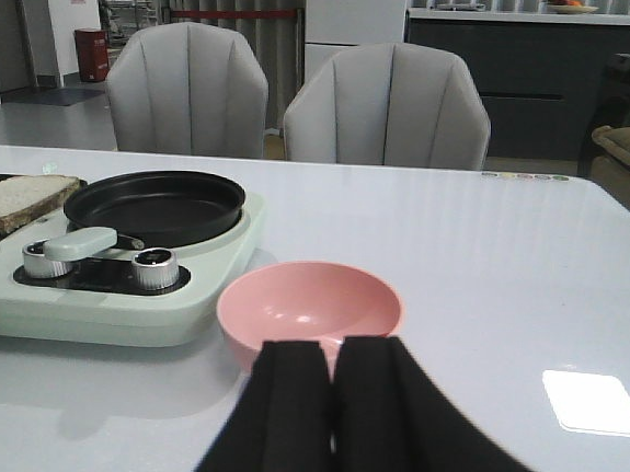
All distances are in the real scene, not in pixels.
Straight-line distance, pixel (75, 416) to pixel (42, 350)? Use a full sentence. In the real scene, pixel (75, 416) and pixel (42, 350) are separated by 0.086 meters, point to point.
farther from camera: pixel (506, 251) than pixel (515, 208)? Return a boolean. False
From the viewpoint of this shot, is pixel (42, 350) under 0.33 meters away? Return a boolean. False
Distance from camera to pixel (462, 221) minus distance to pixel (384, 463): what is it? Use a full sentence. Relative to the camera, pixel (462, 221) is deeper than pixel (384, 463) by 0.611 meters.
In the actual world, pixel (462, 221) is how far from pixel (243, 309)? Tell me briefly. As the crow flies, pixel (462, 221) to pixel (243, 309) is 0.383 meters.
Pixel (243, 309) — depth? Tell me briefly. The photo places pixel (243, 309) at a depth of 0.404 meters.
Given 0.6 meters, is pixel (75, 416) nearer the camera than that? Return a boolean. True
